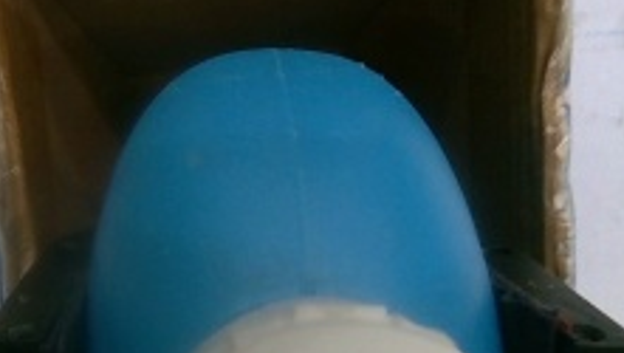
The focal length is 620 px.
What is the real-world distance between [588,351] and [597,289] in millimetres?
234

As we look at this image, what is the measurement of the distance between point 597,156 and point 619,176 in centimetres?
1.3

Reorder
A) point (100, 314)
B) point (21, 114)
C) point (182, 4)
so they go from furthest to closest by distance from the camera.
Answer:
point (182, 4) → point (21, 114) → point (100, 314)

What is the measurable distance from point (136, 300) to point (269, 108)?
3.2 cm

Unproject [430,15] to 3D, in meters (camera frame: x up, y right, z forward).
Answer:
(0.039, 0.028, 0.160)

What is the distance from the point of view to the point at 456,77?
14.7cm

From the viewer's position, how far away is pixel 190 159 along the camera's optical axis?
0.081 meters

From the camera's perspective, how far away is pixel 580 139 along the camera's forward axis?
288 millimetres

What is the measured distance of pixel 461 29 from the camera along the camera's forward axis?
0.142 metres

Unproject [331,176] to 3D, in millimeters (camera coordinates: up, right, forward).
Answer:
(0, 2, 80)

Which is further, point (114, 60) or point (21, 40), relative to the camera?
point (114, 60)

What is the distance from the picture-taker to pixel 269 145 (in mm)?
82

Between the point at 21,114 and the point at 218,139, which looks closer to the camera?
the point at 218,139

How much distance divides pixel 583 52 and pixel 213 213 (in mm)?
256

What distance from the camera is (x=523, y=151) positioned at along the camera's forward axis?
118 millimetres

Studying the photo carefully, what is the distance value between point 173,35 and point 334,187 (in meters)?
0.131

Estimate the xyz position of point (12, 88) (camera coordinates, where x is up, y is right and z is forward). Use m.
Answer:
(0.016, -0.054, 0.105)

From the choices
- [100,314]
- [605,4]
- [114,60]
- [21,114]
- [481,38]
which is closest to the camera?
[100,314]

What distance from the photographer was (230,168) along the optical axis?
0.260 feet

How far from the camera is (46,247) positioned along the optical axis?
0.090 m

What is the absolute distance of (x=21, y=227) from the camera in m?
0.096

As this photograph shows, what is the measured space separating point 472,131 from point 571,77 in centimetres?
17.1

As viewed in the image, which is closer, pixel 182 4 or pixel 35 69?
pixel 35 69
